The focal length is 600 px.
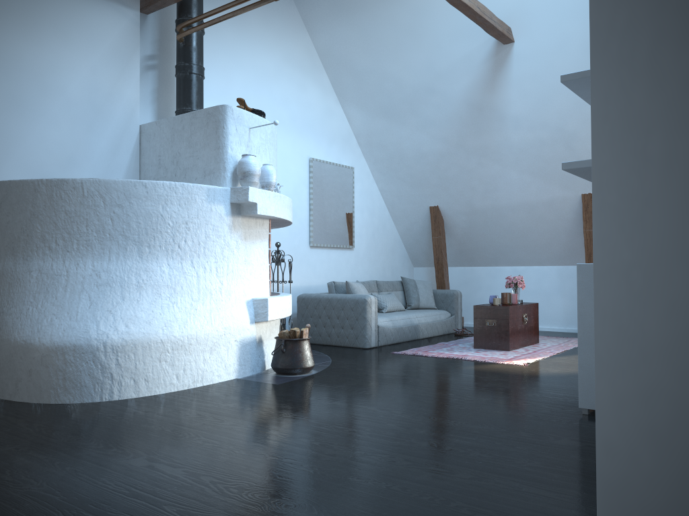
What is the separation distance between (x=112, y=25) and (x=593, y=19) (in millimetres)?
4984

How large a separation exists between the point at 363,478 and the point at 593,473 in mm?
996

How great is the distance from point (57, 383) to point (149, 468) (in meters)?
1.71

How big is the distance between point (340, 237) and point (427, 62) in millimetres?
2617

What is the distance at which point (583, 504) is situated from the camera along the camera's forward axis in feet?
7.32

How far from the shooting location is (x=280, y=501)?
228 cm

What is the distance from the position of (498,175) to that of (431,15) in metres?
2.30

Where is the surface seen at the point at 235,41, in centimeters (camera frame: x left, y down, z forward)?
(127, -253, 699)

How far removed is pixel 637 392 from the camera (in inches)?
59.9

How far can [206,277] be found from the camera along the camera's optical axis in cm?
479

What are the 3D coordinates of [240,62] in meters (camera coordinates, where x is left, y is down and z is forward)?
(1.23, -2.31, 7.04)

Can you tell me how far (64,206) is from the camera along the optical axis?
4.47 metres

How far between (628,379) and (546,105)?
6.19 meters

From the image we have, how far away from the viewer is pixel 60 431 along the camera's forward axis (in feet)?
10.9

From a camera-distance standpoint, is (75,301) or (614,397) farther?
(75,301)

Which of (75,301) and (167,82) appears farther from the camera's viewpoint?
(167,82)

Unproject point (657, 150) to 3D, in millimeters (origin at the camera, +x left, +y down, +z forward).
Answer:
(-756, -259, 1440)

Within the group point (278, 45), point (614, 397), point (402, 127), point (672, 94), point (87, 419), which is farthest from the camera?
point (402, 127)

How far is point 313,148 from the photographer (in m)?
8.07

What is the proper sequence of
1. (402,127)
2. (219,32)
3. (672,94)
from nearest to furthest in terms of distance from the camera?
(672,94) → (219,32) → (402,127)

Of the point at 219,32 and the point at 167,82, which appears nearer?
the point at 167,82

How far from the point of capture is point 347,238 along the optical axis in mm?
8581

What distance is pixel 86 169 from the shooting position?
5300 millimetres
